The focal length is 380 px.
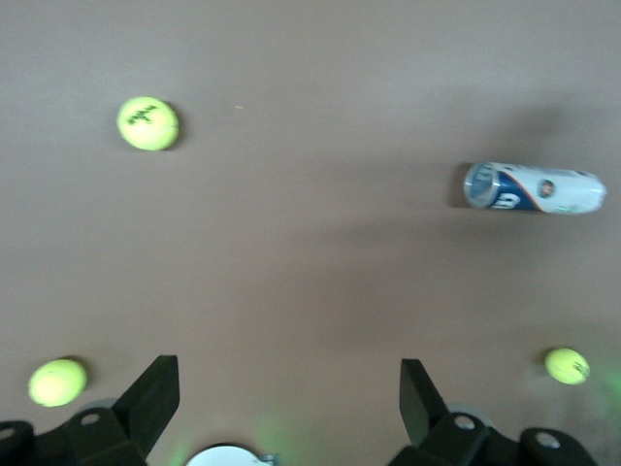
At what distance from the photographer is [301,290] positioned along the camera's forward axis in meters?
0.64

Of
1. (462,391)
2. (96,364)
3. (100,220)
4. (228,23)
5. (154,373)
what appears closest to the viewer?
(154,373)

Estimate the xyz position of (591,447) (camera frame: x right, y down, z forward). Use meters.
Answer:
(0.647, 0.488, 0.871)

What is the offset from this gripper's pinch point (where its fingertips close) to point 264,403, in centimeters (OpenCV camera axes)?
(-7.9, 24.1, 51.9)

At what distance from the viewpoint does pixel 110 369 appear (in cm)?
61.5

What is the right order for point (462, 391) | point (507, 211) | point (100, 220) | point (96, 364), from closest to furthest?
point (100, 220) → point (96, 364) → point (507, 211) → point (462, 391)

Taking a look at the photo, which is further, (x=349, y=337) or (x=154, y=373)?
(x=349, y=337)

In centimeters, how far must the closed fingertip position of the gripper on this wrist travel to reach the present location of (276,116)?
46.0

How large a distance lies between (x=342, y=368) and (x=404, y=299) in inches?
6.73

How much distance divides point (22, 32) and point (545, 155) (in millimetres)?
801

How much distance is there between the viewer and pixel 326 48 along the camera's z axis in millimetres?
541

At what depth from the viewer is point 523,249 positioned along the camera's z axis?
0.69m

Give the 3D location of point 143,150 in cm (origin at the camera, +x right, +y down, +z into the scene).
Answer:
(-24.4, -12.3, 53.6)

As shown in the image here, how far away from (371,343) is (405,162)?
1.074ft

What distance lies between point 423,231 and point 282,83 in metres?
0.33

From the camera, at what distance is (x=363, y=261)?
641 millimetres

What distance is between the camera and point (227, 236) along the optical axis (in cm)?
59.0

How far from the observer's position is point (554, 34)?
59.3 cm

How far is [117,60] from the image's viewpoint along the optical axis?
0.50 metres

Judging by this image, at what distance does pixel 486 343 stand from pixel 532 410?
224 mm

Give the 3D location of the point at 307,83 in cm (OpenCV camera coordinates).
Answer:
(-0.9, -22.4, 54.9)

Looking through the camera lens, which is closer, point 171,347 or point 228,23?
point 228,23

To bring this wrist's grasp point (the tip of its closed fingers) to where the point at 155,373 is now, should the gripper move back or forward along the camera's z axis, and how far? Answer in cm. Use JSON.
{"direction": "back", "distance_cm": 2.8}

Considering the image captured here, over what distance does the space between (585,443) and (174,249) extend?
1000 millimetres

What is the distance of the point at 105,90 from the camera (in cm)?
50.7

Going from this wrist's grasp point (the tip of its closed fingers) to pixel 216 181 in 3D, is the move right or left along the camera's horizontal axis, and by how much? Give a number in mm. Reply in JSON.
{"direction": "left", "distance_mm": 135}

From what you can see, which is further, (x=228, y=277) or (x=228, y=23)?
(x=228, y=277)
